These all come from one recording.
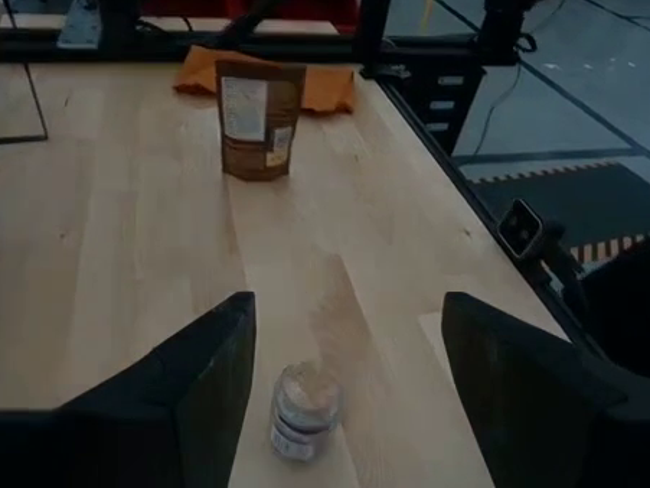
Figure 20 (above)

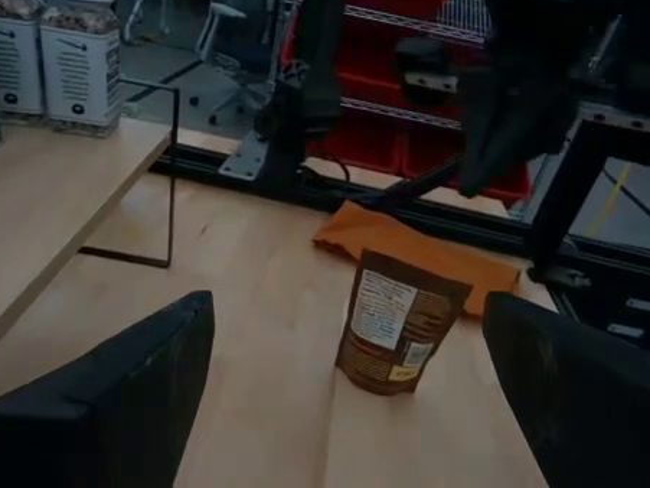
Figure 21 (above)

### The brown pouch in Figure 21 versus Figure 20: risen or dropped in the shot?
dropped

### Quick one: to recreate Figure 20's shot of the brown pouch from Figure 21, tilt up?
no

